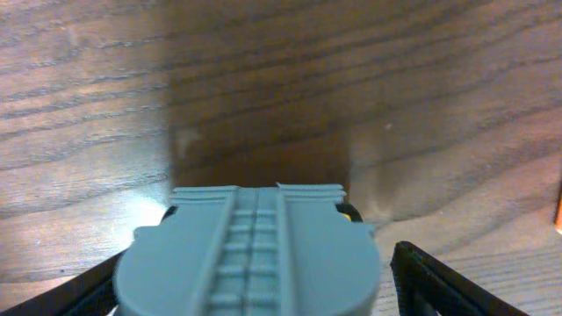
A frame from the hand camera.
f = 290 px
Q: Find the distance between the surface at (443, 211) and the camera. (Unit: cm) Digits only.
A: 11.0
Q: Distance of the surface at (215, 156) from the lens, in cm? Digits only.
A: 10.1
Q: How far is the surface at (246, 111) to the surface at (392, 87), in cm? Digits only.
A: 5.0
